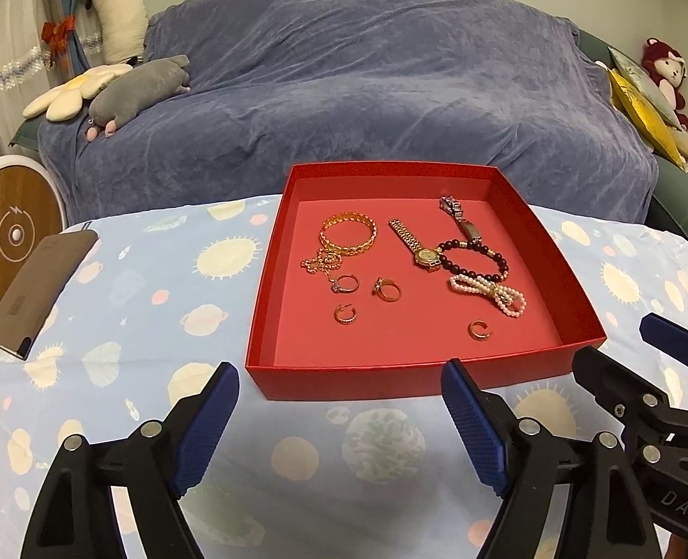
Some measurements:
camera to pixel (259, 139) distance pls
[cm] 69.5 cm
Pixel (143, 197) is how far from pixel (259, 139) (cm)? 41.7 cm
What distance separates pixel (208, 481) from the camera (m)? 0.149 m
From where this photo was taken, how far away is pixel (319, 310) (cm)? 24.4 cm
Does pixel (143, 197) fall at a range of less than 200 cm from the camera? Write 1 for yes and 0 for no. 1
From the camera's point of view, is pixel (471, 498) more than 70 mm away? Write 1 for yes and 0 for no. 1
